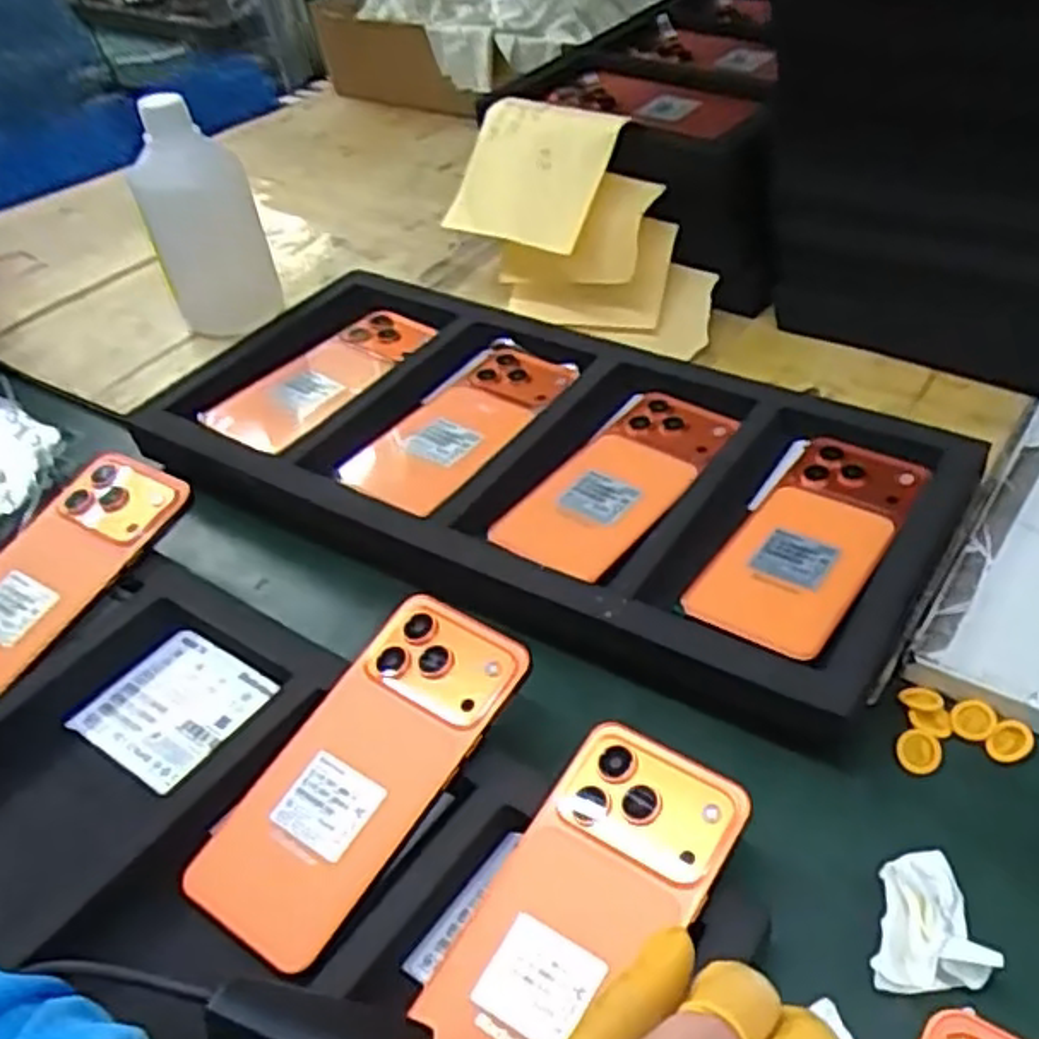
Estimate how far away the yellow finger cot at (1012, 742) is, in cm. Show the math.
Opposite edges: (984, 742), (1035, 742)
Actual size across the view ≈ 2.4 cm
Size in pixels = 1035 - 984 = 51 px
Focal length ≈ 950 px
Distance = focal length · actual size / size in pixels = 950 · 2.4 / 51 = 44.7 cm
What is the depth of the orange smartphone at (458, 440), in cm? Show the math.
Opposite edges: (374, 499), (548, 360)
Actual size across the view ≈ 14.2 cm
Size in pixels = √((548 - 374)² + (499 - 360)²) = 223 px
Distance = focal length · actual size / size in pixels = 950 · 14.2 / 223 = 60.5 cm
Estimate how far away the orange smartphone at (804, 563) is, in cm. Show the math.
Opposite edges: (867, 448), (742, 639)
Actual size across the view ≈ 12.0 cm
Size in pixels = √((867 - 742)² + (639 - 448)²) = 228 px
Distance = focal length · actual size / size in pixels = 950 · 12.0 / 228 = 50.0 cm
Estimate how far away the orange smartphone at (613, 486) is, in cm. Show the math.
Opposite edges: (535, 562), (693, 404)
Actual size across the view ≈ 12.9 cm
Size in pixels = √((693 - 535)² + (562 - 404)²) = 223 px
Distance = focal length · actual size / size in pixels = 950 · 12.9 / 223 = 55.0 cm
